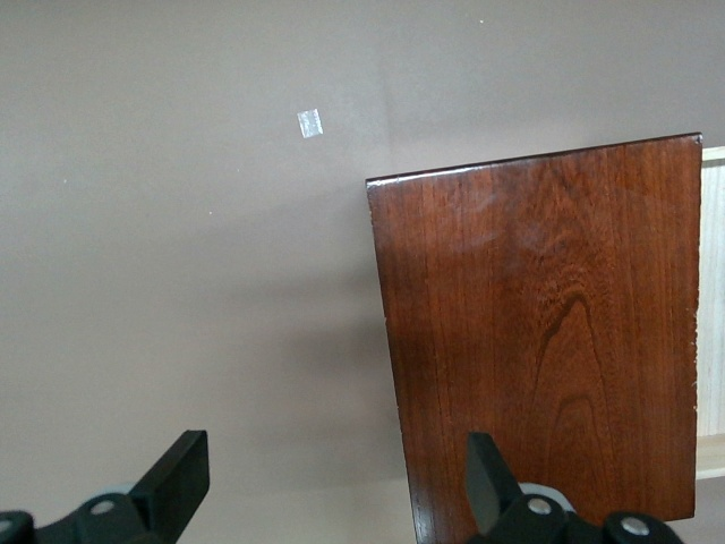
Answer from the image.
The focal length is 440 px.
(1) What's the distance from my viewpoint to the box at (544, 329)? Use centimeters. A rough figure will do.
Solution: 36 cm.
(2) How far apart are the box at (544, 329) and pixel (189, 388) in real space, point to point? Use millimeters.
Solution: 472 mm.
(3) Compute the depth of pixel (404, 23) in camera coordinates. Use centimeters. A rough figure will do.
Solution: 50 cm.
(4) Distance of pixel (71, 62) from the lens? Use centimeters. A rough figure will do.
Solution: 51 cm.
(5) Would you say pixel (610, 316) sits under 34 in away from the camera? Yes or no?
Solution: Yes.
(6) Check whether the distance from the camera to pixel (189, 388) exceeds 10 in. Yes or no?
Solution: Yes.
